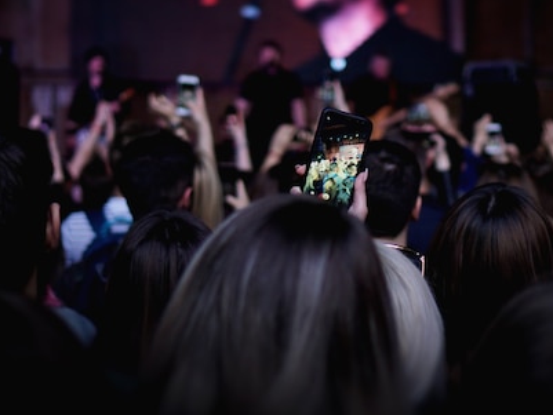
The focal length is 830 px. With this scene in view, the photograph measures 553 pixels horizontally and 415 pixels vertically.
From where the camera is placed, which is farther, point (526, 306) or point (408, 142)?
point (408, 142)

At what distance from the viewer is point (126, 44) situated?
8.73 m

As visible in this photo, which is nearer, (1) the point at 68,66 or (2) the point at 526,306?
(2) the point at 526,306

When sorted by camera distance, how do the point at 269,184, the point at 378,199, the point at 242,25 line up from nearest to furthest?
the point at 378,199 → the point at 269,184 → the point at 242,25

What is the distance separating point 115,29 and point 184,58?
762 mm

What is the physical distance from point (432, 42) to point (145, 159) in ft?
21.0

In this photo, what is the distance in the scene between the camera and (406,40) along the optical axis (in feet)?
29.4

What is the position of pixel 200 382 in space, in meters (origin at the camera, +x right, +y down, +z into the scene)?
(-0.11, 0.26, 1.26)

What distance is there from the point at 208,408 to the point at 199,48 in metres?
7.98

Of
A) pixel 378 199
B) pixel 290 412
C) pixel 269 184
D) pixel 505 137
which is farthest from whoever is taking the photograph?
pixel 505 137

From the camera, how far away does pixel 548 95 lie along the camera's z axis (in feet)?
30.4

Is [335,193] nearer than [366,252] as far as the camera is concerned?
No

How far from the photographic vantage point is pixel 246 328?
1268 mm

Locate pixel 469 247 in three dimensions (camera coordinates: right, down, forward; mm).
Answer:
(544, 113, 2307)

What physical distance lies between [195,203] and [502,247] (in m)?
1.55

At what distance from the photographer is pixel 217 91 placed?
9.02 meters

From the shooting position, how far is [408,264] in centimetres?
188

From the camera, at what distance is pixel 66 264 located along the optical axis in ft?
11.6

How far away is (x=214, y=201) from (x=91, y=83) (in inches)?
180

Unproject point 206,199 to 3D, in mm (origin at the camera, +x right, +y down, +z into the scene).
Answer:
(-295, -35, 3501)

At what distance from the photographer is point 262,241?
51.8 inches

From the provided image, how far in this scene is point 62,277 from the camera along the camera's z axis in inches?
129

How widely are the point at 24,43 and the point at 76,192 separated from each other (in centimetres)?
419
